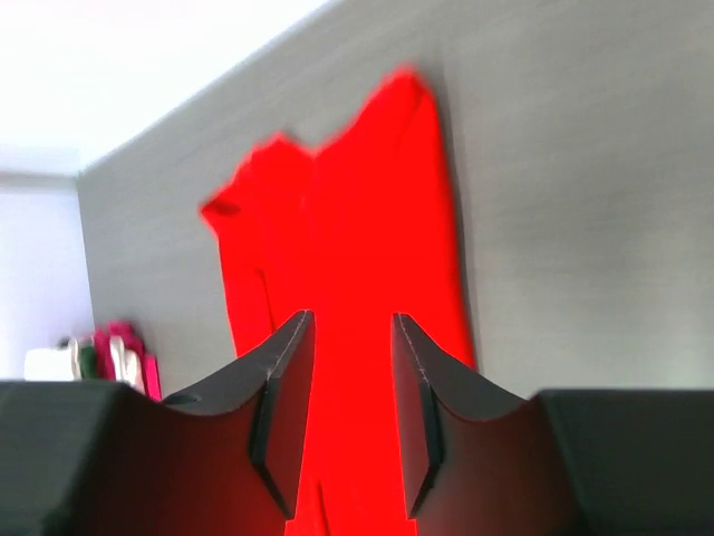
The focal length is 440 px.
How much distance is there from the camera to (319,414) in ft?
1.093

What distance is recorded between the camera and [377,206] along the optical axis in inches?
10.89

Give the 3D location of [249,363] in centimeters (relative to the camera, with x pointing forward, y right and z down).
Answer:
(9.4, -2.4, 2.1)

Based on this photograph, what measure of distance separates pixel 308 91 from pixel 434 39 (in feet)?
0.357

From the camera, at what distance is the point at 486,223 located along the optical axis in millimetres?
236

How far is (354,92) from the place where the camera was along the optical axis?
0.290 meters

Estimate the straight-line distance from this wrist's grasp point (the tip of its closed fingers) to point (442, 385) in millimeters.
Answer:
70

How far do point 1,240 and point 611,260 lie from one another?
2.755 ft

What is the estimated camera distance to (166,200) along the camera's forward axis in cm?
49.7

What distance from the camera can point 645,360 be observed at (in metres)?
0.192

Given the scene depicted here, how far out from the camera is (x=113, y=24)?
11.87 inches

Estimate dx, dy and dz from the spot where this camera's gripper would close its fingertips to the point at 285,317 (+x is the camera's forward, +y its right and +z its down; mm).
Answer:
(199, -56, 22)

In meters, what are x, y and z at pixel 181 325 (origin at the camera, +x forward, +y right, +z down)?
(0.502, -0.205, 0.067)

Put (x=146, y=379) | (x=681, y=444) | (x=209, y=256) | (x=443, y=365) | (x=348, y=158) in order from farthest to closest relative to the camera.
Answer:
(x=146, y=379) > (x=209, y=256) > (x=348, y=158) > (x=443, y=365) > (x=681, y=444)

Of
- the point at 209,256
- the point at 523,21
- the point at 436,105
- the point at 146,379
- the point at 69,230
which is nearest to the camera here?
the point at 523,21

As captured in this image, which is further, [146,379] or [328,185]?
[146,379]

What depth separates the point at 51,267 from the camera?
732mm

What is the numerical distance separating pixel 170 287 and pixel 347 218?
0.310m

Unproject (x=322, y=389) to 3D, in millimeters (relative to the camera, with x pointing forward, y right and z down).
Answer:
(329, -27, 91)

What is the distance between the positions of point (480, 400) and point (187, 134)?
45.1cm

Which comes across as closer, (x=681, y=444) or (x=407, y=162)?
(x=681, y=444)

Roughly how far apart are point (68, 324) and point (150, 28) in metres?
0.620

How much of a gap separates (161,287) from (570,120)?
48.1 centimetres

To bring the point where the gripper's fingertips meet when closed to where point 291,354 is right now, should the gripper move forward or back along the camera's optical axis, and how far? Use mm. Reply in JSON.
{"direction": "back", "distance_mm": 49}

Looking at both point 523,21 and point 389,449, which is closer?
point 523,21

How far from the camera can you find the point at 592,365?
20.7cm

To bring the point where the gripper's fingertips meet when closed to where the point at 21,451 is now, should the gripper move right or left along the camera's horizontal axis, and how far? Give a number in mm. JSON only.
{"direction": "left", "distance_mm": 22}
